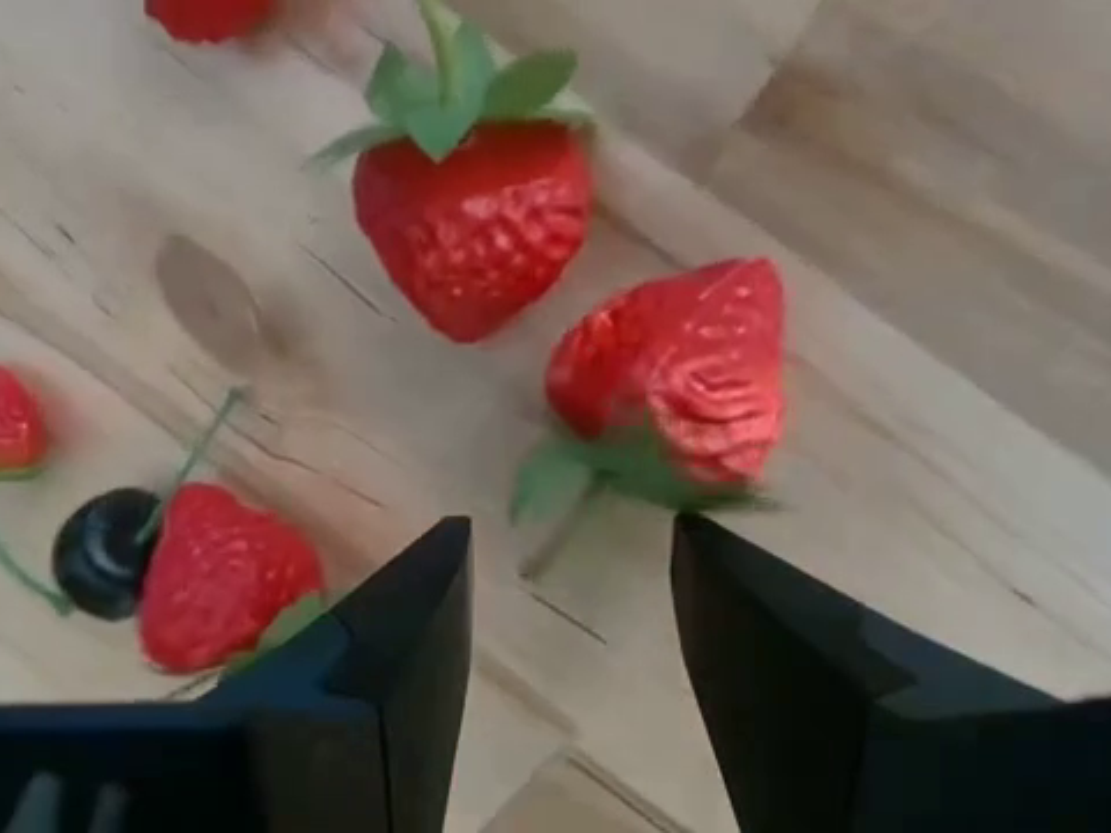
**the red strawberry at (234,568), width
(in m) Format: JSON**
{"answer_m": 0.025}

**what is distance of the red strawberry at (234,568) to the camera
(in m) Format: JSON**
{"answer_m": 0.127}

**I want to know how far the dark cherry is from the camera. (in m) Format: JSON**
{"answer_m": 0.139}

